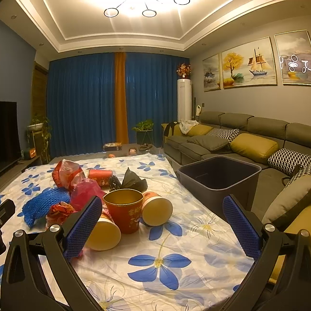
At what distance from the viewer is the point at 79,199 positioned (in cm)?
30.3

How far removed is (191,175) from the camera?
1.834ft

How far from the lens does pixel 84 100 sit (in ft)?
9.730

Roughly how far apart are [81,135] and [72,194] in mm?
3278

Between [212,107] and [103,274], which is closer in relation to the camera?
[103,274]

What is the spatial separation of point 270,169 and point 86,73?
12.637ft

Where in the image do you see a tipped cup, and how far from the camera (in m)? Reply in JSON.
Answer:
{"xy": [103, 236], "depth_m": 0.229}

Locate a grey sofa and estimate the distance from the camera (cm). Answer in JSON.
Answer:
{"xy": [267, 126], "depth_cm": 148.7}

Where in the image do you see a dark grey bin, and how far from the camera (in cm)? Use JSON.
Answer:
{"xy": [219, 175], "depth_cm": 58.8}

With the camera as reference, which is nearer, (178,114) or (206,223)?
(206,223)

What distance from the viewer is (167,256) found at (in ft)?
0.737

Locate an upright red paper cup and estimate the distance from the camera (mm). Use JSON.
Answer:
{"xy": [125, 210], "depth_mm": 263}

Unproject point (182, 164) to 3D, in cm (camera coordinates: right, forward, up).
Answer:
(42.6, 236.4, -14.8)

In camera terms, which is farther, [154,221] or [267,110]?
[267,110]

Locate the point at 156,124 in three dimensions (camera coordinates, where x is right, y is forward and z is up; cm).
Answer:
(1.2, 358.0, 75.3)

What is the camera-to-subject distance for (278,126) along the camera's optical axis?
4.283 feet

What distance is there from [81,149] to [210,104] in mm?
3139

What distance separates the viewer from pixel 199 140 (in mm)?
2165

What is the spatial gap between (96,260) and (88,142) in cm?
339.8

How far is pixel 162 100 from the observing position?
11.396 feet

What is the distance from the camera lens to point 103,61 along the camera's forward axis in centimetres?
284.5

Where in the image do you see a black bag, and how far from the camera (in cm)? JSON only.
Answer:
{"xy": [131, 181], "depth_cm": 37.5}
